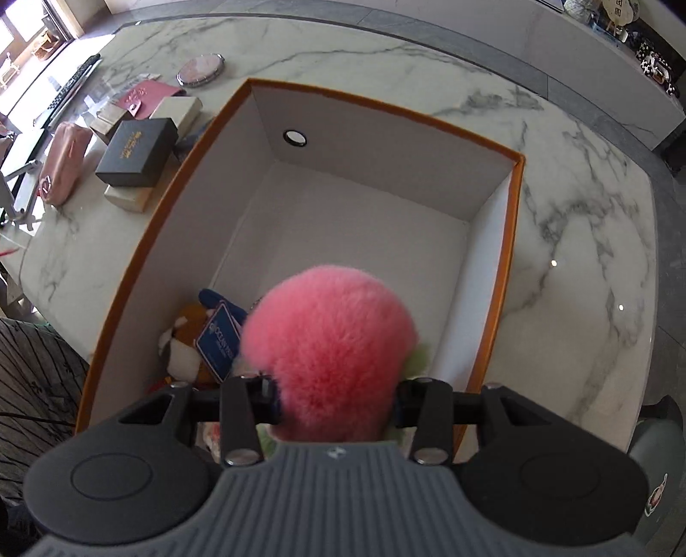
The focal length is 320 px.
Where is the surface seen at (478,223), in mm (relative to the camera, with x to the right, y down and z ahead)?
(109, -59, 247)

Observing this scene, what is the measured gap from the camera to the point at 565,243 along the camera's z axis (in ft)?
0.88

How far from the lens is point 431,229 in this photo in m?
0.28

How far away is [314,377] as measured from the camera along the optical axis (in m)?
0.10

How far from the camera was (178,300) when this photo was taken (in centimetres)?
23.2

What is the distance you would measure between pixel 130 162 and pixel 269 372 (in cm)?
28.3

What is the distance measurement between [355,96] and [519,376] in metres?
0.26

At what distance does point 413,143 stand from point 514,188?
0.269 feet

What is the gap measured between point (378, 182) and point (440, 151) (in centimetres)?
7.6

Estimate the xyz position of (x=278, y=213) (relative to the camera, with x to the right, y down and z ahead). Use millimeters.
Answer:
(-64, -74, 284)

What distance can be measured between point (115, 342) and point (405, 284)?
231 millimetres

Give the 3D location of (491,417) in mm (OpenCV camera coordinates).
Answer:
(37, 32, 72)

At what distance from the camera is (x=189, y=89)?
33.4cm

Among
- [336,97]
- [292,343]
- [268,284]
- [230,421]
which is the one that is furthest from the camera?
[268,284]

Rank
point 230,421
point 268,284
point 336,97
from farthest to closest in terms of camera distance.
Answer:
point 268,284
point 336,97
point 230,421

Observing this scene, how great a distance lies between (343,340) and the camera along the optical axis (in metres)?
0.10

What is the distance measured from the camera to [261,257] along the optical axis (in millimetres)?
274

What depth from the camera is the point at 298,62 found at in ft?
1.09

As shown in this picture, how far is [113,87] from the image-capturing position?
0.36m

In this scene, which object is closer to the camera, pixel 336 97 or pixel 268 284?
pixel 336 97

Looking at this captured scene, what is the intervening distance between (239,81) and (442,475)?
44.5 cm

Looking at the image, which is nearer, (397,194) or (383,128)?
(383,128)
